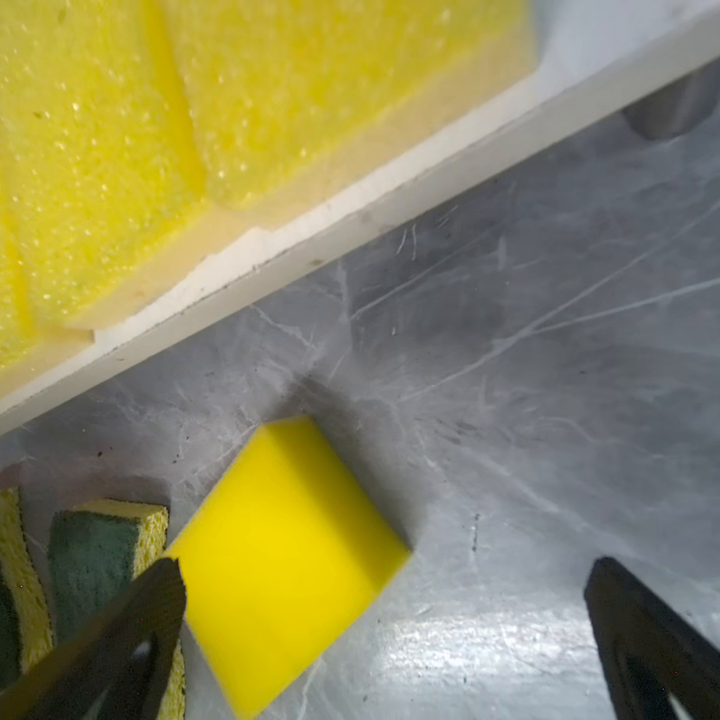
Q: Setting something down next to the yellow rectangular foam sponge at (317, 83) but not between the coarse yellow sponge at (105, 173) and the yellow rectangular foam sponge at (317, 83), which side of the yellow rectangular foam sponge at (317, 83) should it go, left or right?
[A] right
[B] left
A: [A]
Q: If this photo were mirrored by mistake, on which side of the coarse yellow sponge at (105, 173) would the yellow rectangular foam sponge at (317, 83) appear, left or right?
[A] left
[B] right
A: [A]
